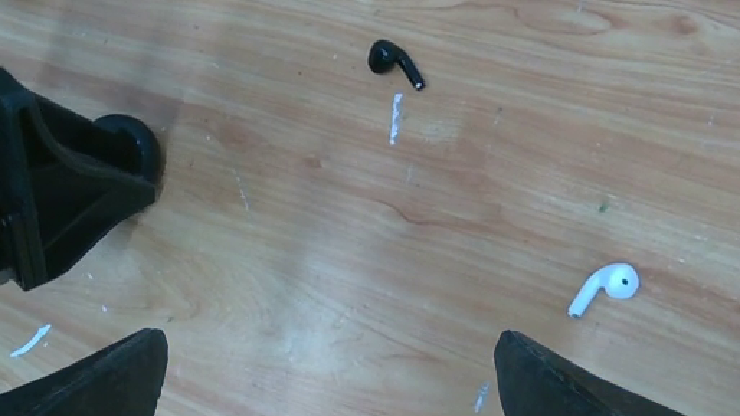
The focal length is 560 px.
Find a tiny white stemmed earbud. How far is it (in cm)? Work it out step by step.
Position in the image: (605, 285)
Edges: (574, 298), (636, 275)
Size in the image = sqrt((636 - 574)**2 + (298 - 275)**2) = 66 px
Physical size ~ 2.8 cm
Distance = focal length * physical size / size in the image = 560 * 2.8 / 66 = 23.8 cm
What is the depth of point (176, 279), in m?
0.309
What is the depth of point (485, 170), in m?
0.269
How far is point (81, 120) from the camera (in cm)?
30.2
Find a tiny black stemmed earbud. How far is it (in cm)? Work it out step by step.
Position in the image: (383, 56)
Edges: (368, 51), (419, 72)
Size in the image = sqrt((419 - 368)**2 + (72 - 51)**2) = 55 px
Physical size ~ 2.8 cm
Distance = focal length * physical size / size in the image = 560 * 2.8 / 55 = 28.5 cm
